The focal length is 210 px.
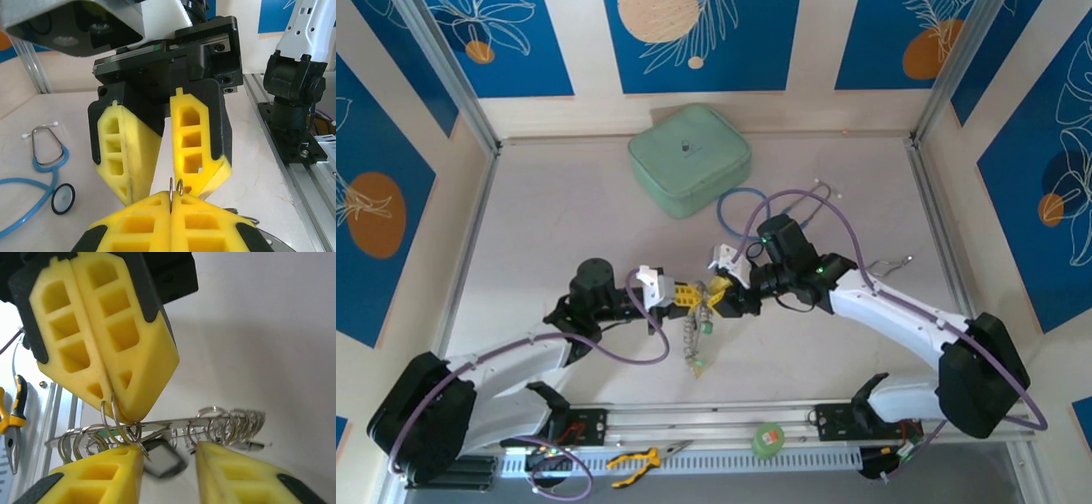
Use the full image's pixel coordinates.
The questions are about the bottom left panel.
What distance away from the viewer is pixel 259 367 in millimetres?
281

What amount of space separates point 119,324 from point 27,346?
41.3 cm

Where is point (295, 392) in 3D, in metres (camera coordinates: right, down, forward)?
(0.159, 0.019, 0.254)

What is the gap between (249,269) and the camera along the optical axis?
385 mm

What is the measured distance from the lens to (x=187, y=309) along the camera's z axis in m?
0.364

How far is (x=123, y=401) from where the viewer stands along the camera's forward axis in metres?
0.072

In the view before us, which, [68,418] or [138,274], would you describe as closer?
[138,274]

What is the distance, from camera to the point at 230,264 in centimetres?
40.4

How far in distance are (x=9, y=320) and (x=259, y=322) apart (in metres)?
0.512

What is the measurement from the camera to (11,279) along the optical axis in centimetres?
8.3

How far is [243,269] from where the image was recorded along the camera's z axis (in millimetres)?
389

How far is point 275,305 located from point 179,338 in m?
0.163

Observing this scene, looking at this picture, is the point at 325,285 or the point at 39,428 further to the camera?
the point at 325,285

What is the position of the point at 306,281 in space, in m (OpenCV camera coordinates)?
(0.235, -0.163, 0.343)

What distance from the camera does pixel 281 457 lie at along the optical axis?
0.222 m

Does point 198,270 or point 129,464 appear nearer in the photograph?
point 129,464

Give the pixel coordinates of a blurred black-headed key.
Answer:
(165, 463)

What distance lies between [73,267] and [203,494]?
0.098 m

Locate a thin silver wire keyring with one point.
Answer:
[231, 422]
